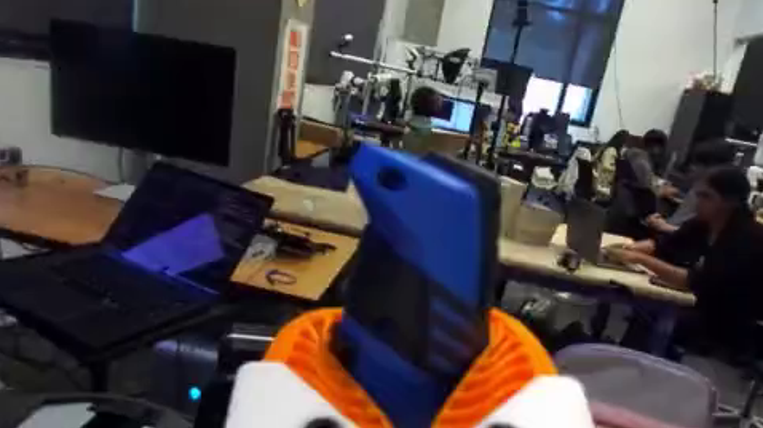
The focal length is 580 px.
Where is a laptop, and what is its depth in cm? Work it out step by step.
Position in the image: (96, 294)
Opposite edges: (21, 322), (263, 195)
Span in the image = √((263 - 21)² + (322 - 195)²) = 273 px
Physical span ≈ 41.7 cm
Distance from the camera = focal length × physical span / span in the image = 580 × 41.7 / 273 = 88.6 cm
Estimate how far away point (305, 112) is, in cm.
396.1
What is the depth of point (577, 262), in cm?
215.9
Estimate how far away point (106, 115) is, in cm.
174.2
